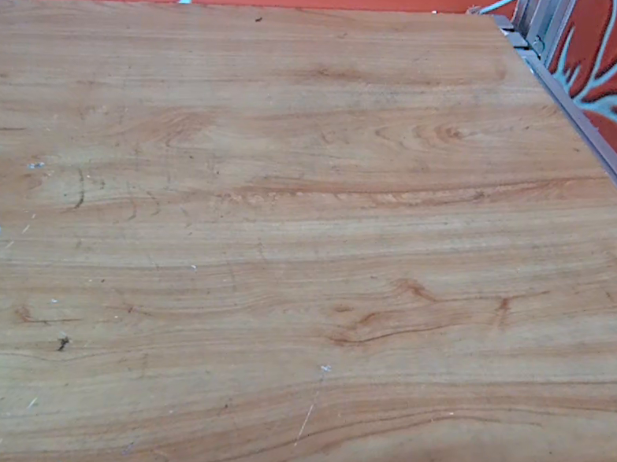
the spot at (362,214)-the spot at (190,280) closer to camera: spot at (190,280)
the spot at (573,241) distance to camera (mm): 264
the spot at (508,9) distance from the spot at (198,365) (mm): 433
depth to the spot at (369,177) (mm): 286
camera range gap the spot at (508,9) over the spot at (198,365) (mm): 288
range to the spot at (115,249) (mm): 236
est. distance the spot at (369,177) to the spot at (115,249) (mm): 131
